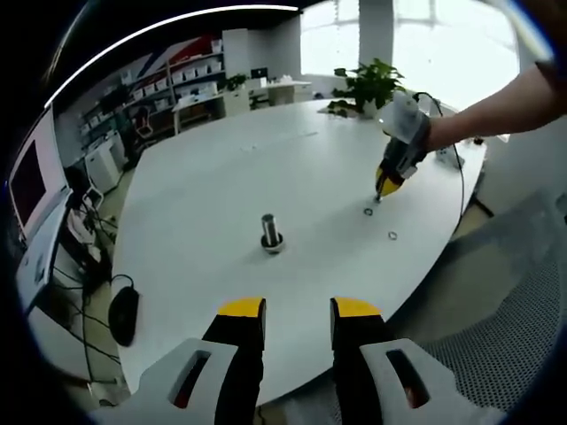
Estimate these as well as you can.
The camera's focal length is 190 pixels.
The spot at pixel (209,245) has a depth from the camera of 31 centimeters.
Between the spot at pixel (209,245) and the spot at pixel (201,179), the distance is 25 centimeters.
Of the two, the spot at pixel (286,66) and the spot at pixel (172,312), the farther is the spot at pixel (286,66).
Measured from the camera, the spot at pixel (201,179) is 47 centimeters away.
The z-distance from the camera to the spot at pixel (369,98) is 74 centimeters.
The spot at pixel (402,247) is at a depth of 29 centimeters.
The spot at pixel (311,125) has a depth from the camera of 75 centimeters.
